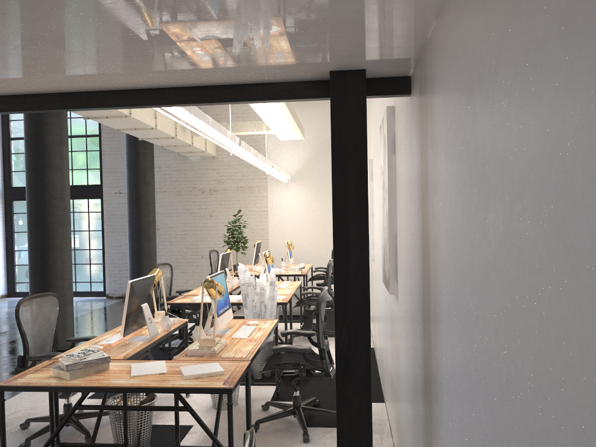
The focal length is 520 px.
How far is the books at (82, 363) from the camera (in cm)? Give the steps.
Edge pixels: (59, 365), (110, 357)
True span ≈ 31.7 cm
Span in pixels = √((110 - 59)² + (365 - 357)²) = 52 px
Distance = focal length × true span / span in pixels = 520 × 31.7 / 52 = 317.0 cm
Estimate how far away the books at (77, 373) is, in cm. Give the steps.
Edge pixels: (50, 371), (109, 368)
True span ≈ 36.2 cm
Span in pixels = √((109 - 50)² + (371 - 368)²) = 59 px
Distance = focal length × true span / span in pixels = 520 × 36.2 / 59 = 319.1 cm
